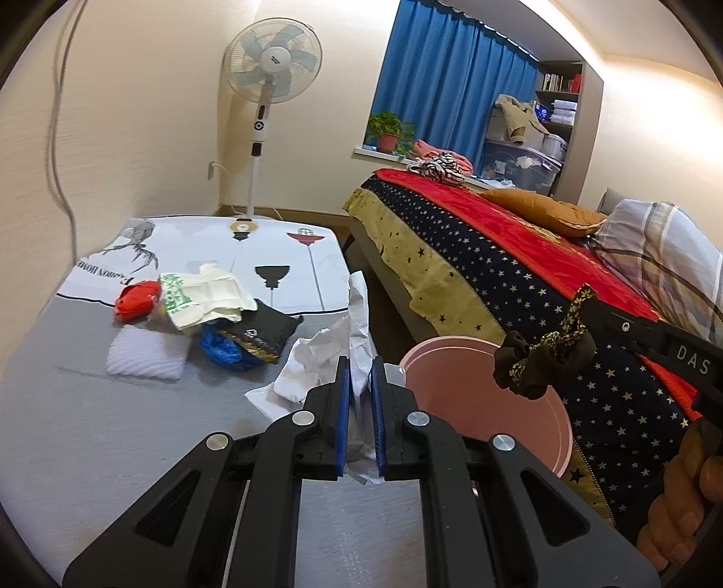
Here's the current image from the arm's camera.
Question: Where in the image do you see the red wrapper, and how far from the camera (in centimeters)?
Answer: (136, 299), 24.9 cm

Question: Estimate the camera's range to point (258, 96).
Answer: 96.9 cm

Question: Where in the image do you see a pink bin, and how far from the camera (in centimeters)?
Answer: (488, 407), 38.7 cm

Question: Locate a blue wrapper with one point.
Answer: (222, 351)

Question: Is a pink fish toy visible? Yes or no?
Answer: no

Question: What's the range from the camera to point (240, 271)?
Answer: 40.2 cm

